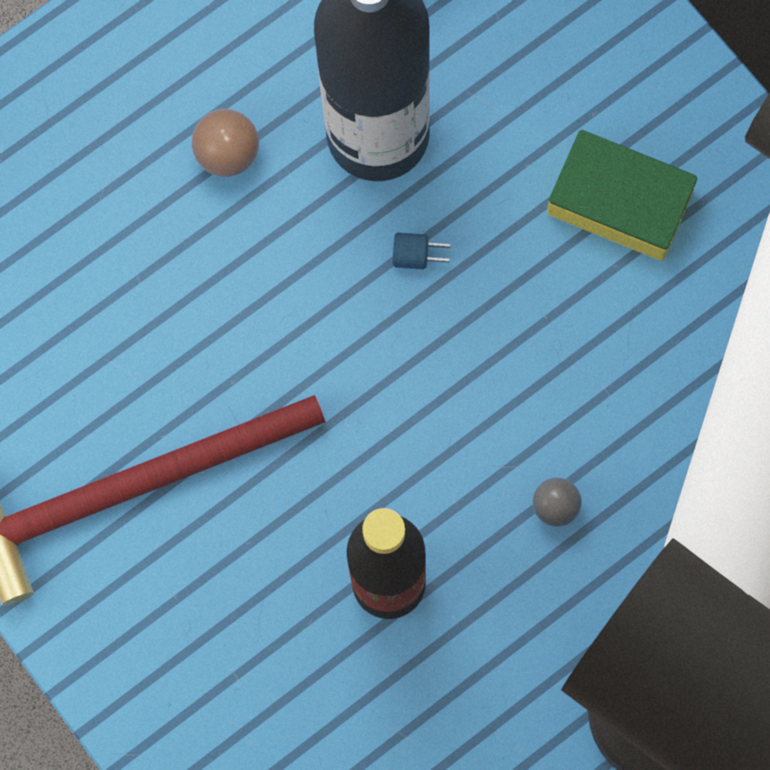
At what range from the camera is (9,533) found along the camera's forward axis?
1.973m

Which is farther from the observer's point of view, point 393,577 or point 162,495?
point 162,495

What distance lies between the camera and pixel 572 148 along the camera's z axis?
2.031 metres

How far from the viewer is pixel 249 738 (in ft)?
6.408

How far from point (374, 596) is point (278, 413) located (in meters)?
0.201

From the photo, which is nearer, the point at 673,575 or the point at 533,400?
the point at 673,575

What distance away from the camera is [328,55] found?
1841mm

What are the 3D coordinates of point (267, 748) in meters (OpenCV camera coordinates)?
(-0.094, 0.290, 1.951)

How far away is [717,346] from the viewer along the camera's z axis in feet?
6.647

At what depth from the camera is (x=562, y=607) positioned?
197.5 centimetres

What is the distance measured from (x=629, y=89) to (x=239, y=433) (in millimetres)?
447

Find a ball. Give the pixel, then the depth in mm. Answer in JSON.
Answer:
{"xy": [225, 142], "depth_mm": 2019}

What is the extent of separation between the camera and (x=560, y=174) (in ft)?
6.646

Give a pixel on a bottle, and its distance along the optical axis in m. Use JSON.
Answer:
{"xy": [386, 564], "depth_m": 1.808}

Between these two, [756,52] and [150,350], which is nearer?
[150,350]

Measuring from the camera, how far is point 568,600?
1976 millimetres

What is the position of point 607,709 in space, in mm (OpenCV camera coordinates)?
(106, 154, 1159)

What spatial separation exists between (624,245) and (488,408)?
180 millimetres

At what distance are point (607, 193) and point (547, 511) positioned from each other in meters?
0.272
